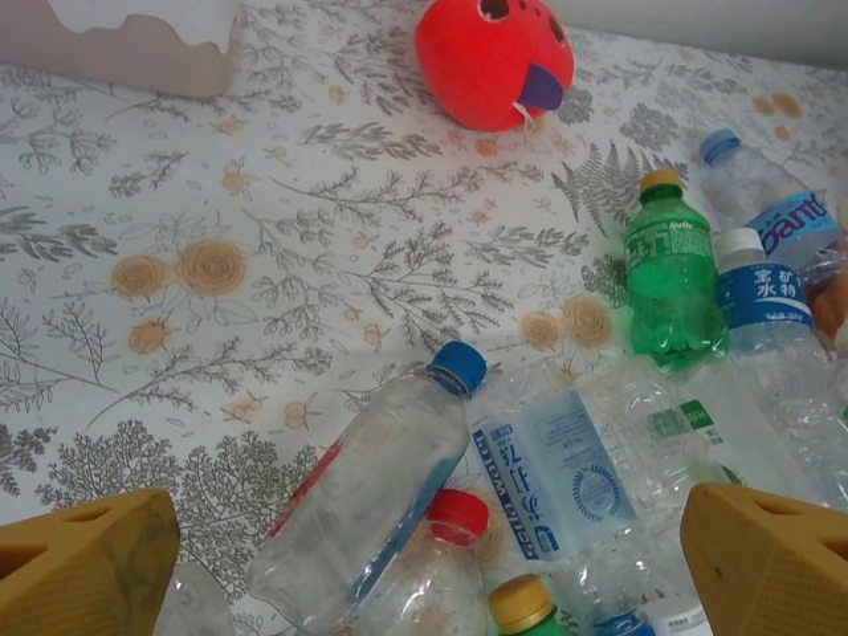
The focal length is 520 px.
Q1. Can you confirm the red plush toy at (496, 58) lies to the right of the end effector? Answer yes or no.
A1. Yes.

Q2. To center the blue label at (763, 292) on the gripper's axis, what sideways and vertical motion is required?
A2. Right by 24.0 centimetres, down by 6.8 centimetres.

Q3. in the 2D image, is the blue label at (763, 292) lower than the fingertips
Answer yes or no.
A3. No.

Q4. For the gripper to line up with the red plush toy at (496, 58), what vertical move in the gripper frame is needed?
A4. Up by 8.0 centimetres.

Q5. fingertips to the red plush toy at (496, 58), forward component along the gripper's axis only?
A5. 32.5 centimetres.

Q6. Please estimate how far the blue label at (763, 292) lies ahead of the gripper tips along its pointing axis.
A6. 27.2 centimetres.

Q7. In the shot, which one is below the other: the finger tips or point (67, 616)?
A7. Point (67, 616).

